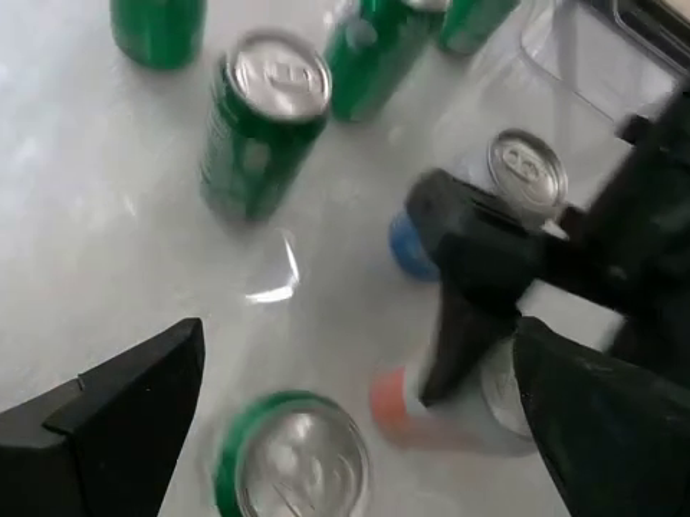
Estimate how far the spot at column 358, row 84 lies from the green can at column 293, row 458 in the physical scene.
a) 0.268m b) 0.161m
a)
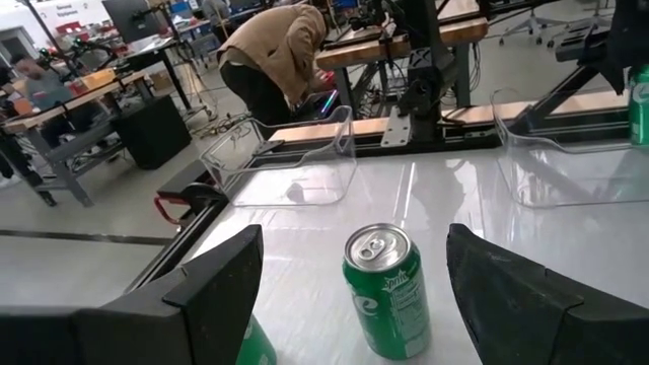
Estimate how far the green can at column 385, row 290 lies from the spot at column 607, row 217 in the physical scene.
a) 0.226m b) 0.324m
b)
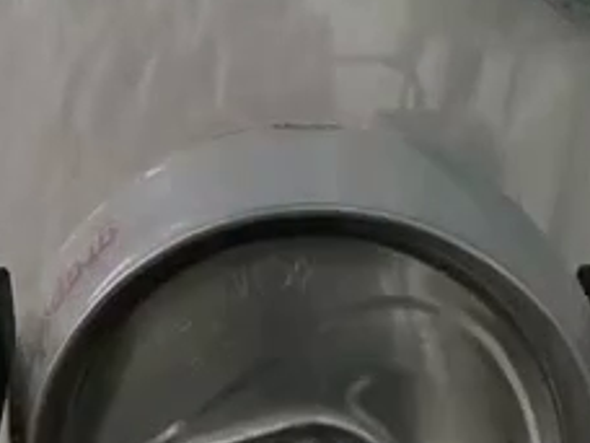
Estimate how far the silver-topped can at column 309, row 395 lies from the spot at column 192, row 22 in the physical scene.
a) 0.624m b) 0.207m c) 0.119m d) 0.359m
c)
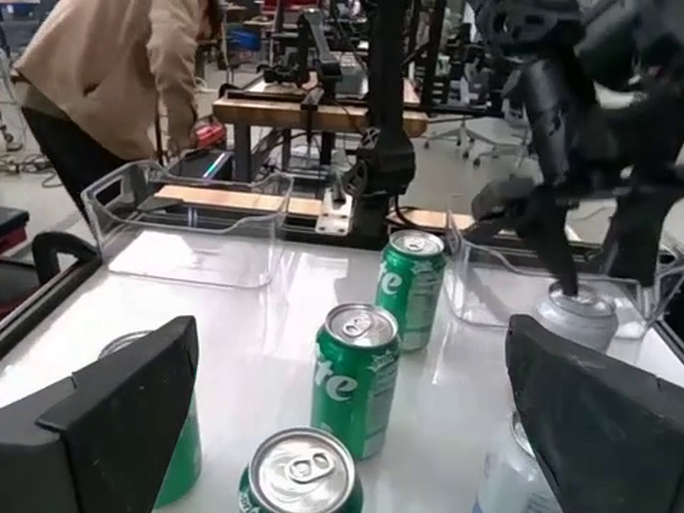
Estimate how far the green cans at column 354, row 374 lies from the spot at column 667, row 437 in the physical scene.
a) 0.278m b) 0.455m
a)
